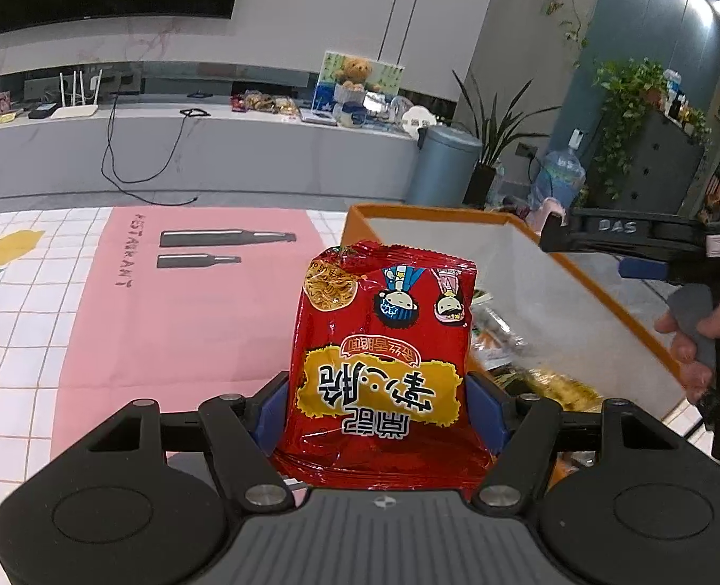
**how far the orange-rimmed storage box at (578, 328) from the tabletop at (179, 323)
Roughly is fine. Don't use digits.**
Thirty-nine centimetres

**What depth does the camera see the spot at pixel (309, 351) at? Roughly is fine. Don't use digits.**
Thirteen centimetres

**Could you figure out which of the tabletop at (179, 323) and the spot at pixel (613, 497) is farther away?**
The tabletop at (179, 323)

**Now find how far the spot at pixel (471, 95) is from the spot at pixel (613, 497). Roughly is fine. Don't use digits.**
Two hundred ten centimetres

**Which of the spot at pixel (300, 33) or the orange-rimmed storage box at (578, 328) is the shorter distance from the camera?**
The orange-rimmed storage box at (578, 328)

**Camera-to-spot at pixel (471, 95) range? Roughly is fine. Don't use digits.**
One hundred eighty centimetres

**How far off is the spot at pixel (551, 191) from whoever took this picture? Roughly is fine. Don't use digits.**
Two hundred ten centimetres

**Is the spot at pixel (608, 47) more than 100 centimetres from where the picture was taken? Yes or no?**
Yes

